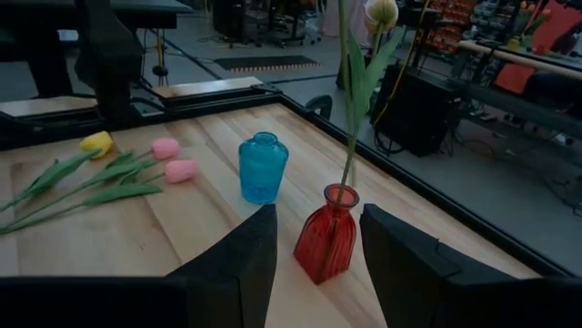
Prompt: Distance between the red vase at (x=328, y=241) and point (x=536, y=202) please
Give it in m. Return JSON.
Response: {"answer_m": 2.393}

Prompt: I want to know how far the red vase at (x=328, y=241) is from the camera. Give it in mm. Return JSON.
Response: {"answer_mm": 311}

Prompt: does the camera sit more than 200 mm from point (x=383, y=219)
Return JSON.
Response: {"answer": false}

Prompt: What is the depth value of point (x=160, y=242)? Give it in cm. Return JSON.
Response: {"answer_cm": 35.1}

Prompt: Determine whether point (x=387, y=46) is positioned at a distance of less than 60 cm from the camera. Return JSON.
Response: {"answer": true}

